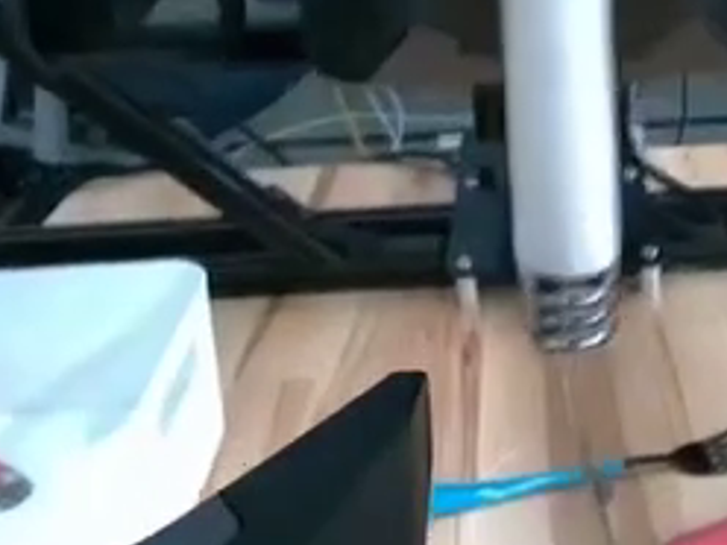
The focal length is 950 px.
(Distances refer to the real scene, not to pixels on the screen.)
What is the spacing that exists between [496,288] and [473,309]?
2.7cm

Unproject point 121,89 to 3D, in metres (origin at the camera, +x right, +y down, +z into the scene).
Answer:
(-0.126, -0.099, 0.538)

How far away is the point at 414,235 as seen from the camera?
609 millimetres

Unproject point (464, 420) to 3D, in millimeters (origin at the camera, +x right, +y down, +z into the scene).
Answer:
(51, 72, 464)

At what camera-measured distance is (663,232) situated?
55.5cm

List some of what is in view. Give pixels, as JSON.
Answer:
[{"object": "white-handled fork", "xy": [552, 39]}]

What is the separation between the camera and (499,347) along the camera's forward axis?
0.51 meters

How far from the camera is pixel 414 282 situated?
1.891ft

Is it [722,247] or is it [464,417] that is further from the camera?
[722,247]

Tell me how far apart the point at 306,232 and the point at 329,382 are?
111 millimetres

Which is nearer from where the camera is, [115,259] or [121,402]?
[121,402]

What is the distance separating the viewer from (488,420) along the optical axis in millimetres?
461

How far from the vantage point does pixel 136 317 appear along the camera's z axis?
488 mm

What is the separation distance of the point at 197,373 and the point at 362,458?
359mm

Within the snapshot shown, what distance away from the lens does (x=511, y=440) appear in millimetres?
445

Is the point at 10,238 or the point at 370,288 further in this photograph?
the point at 10,238

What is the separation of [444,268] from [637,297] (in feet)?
0.38

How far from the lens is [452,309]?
55.2 cm
